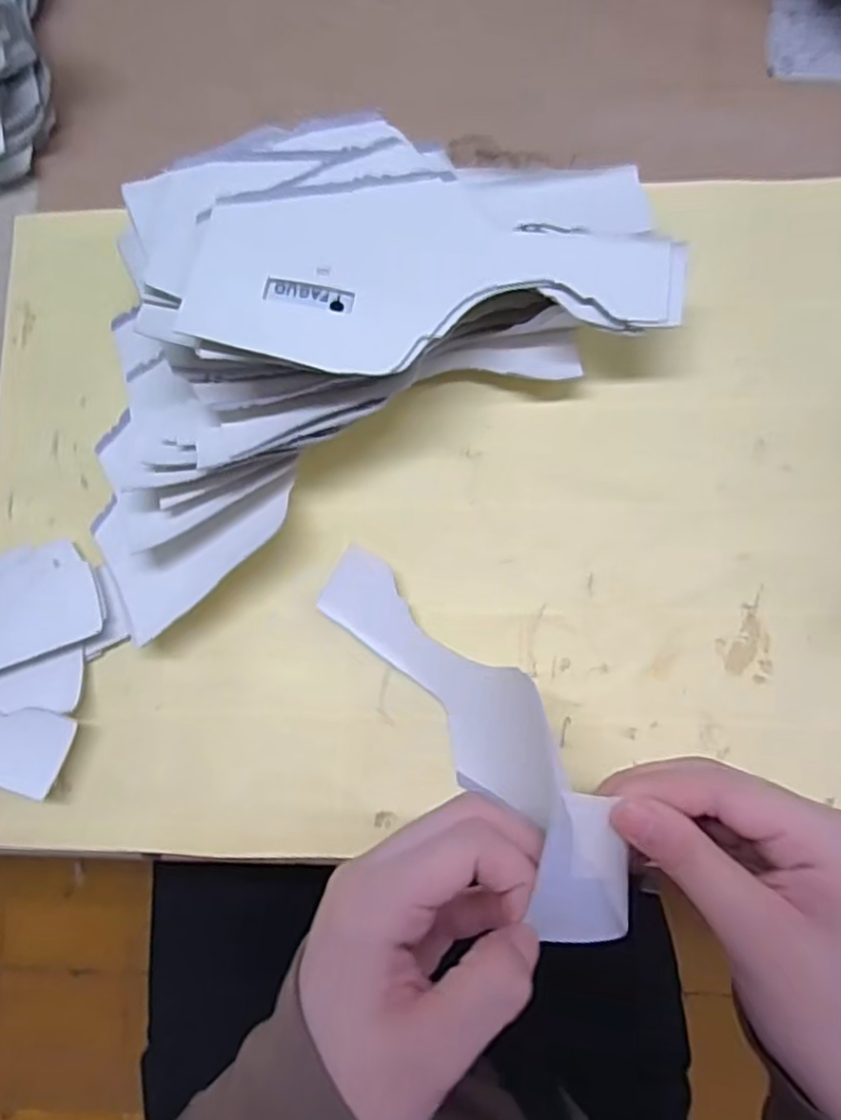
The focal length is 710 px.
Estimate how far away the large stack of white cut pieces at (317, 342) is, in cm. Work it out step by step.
Edges: (95, 531), (648, 200)
Actual span ≈ 28.0 cm
Apparent span = √((648 - 95)² + (531 - 200)²) = 644 px
Distance = focal length × actual span / apparent span = 710 × 28.0 / 644 = 30.9 cm
